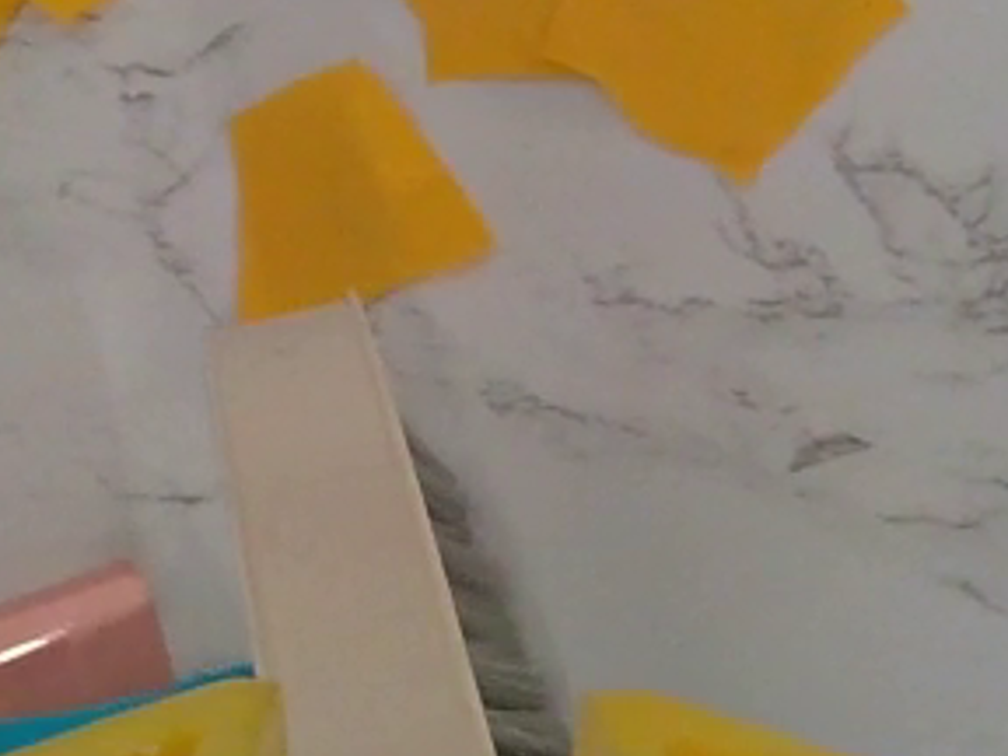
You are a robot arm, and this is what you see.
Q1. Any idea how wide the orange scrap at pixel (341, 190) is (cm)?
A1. I'd put it at 4.2 cm.

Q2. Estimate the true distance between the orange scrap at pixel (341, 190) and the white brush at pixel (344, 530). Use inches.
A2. Somewhere around 5.2 in.

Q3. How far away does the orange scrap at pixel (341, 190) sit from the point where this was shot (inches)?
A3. Roughly 10.9 in from the viewpoint.

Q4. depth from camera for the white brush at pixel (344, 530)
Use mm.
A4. Approximately 152 mm.

